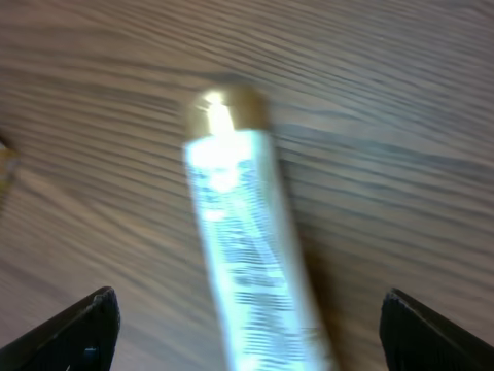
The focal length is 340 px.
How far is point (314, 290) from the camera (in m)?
0.21
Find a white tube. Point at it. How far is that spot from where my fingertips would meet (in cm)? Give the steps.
Where the fingertips would meet: at (247, 306), depth ≈ 9.5 cm
White tube: at (275, 334), depth ≈ 18.5 cm
Forward = object depth - fingertip depth = 18.5 - 9.5 = 9.0 cm
Right of the fingertips ≈ 1.5 cm
Down from the fingertips ≈ 4.9 cm
Straight-line distance = √(forward² + right² + down²) = √(9.0² + 1.5² + 4.9²) = 10.4 cm
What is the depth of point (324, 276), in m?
0.21
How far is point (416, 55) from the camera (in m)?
0.20
